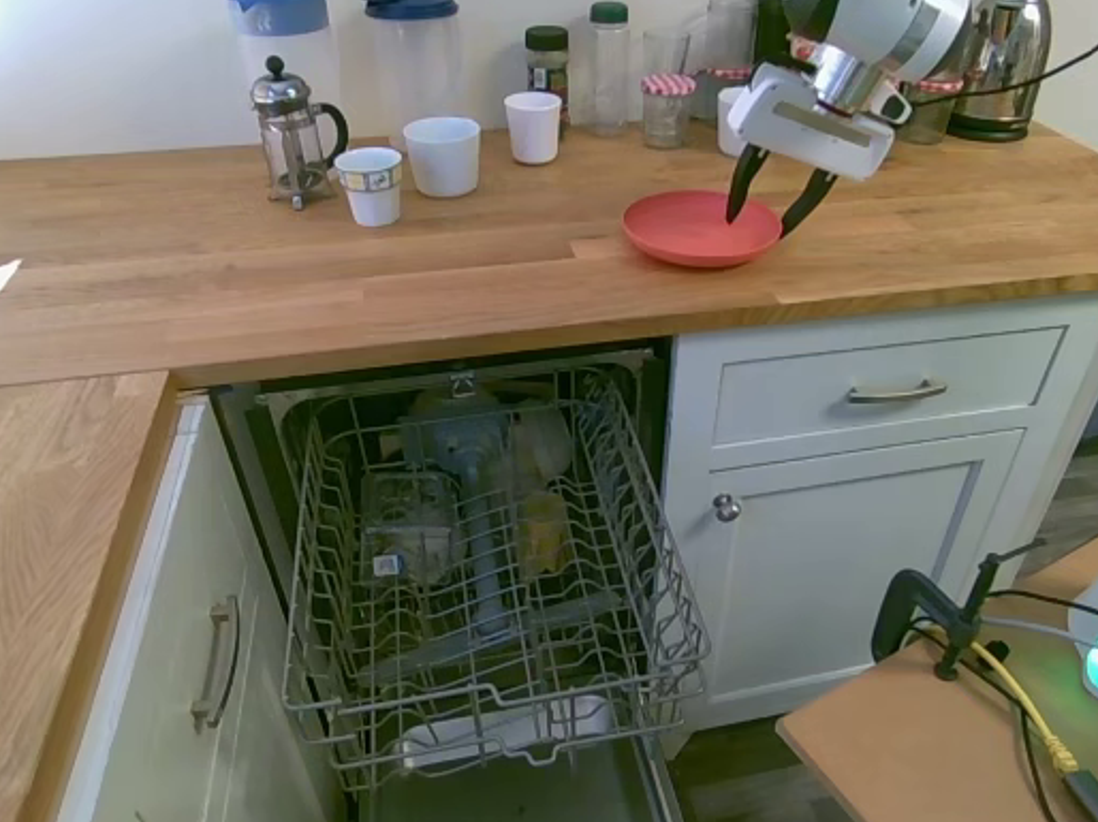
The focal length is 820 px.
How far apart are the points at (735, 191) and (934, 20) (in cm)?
28.0
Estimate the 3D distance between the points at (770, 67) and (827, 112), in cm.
8.2
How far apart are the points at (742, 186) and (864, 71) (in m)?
0.17
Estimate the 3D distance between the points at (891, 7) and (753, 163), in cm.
23.0
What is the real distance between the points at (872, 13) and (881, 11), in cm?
0.7
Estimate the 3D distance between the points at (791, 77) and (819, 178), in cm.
13.8
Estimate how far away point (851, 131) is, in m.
0.94
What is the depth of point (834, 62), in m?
0.87
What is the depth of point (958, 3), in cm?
74.7
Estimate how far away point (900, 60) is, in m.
0.78
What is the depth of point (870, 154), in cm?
96.0
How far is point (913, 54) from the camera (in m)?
0.77
